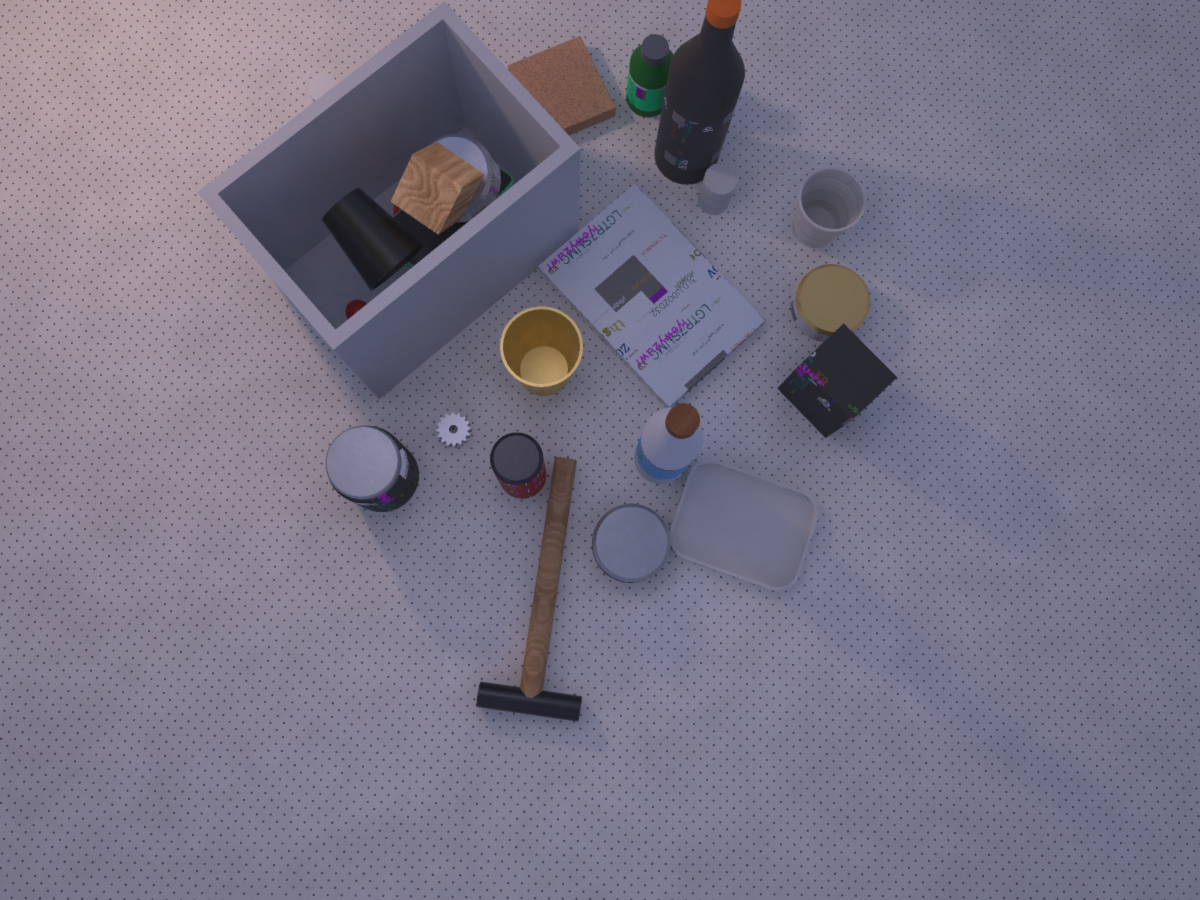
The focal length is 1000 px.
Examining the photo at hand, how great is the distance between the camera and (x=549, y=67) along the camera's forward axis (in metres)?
1.171

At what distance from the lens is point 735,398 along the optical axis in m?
1.137

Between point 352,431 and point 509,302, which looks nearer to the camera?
point 352,431

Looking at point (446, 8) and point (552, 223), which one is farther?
point (552, 223)

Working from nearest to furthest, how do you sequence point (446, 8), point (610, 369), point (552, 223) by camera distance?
point (446, 8), point (552, 223), point (610, 369)

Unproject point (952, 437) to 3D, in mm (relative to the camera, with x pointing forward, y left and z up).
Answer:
(1137, -403, 14)

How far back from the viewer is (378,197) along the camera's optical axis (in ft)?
3.804

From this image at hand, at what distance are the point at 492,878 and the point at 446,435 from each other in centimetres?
47.4

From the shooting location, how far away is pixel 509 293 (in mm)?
1149

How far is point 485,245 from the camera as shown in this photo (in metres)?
0.972

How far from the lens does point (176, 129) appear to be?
3.833 ft

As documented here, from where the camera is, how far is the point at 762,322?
1131 mm

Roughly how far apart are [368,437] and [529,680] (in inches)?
12.08

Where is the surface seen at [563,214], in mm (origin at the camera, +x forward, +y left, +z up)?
(1066, 39, 252)

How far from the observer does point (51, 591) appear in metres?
1.081

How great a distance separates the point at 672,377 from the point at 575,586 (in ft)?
0.843

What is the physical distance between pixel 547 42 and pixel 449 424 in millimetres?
483
